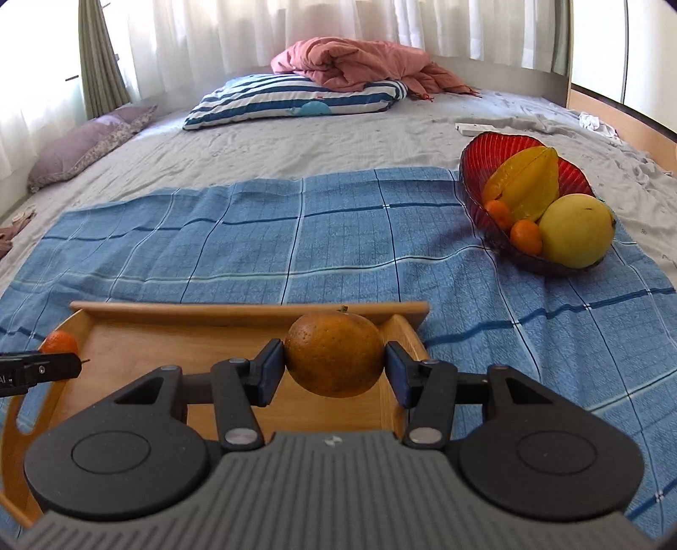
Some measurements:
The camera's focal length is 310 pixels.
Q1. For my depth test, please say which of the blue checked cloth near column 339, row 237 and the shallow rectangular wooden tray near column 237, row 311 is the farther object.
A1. the blue checked cloth

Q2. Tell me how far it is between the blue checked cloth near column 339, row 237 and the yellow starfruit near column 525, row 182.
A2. approximately 22.5 cm

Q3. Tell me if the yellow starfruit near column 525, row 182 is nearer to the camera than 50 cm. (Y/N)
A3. Y

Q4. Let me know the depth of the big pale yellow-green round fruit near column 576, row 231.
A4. approximately 24.5 cm

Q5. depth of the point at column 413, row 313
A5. approximately 24.0 cm

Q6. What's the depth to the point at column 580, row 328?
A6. approximately 22.7 cm

